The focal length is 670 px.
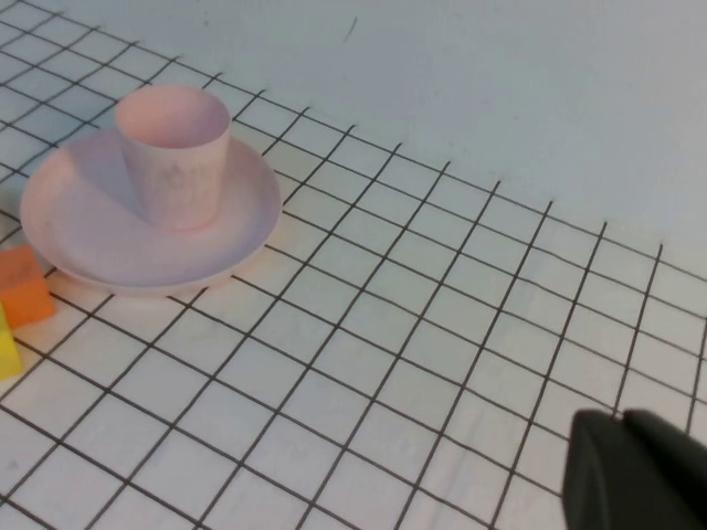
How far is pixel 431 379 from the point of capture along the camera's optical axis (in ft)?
1.508

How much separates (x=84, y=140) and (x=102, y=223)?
3.46 inches

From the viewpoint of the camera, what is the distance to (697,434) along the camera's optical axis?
0.463 metres

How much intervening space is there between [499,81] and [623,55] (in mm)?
97

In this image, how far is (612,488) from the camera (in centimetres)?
8.6

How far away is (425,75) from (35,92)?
1.137ft

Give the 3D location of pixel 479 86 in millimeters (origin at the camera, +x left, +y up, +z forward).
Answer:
(-114, 158, 567)

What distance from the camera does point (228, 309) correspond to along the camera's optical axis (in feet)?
1.551

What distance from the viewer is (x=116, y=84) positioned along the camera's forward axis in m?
0.623

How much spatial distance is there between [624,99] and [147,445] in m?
0.425

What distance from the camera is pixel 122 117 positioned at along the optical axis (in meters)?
0.467

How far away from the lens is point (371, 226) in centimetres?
54.1

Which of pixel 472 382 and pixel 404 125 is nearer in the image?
pixel 472 382

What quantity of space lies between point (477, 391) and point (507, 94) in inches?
10.08

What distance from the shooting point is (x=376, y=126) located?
62.6 centimetres

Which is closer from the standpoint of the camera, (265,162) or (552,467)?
(552,467)

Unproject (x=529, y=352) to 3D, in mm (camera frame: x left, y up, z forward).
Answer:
(-134, -58, 485)

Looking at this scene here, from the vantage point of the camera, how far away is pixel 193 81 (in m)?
0.641

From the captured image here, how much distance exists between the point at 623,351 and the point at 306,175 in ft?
0.943

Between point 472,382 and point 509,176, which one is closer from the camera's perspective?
point 472,382

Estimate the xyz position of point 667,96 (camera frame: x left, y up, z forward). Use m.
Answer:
(-0.240, 0.131, 0.501)
